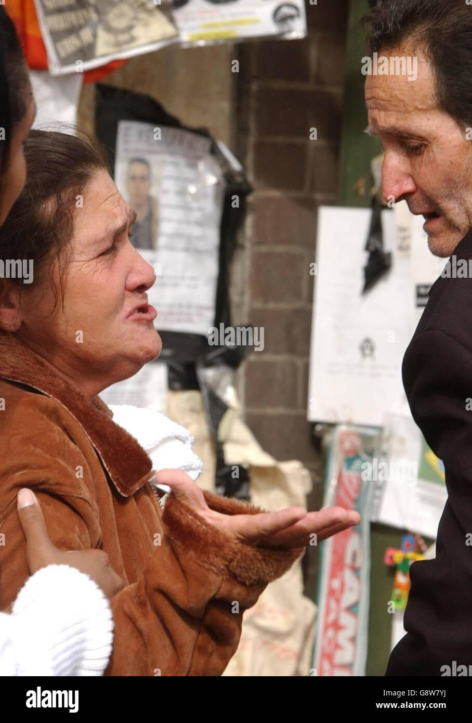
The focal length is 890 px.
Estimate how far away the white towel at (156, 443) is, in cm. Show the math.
Endpoints: (109, 405), (198, 478)
Actual size ≈ 22.6 cm
Size in pixels = √((198 − 109)² + (478 − 405)²) = 115 px
Depth = focal length × actual size ÷ size in pixels = 890 × 22.6 ÷ 115 = 174.9 cm
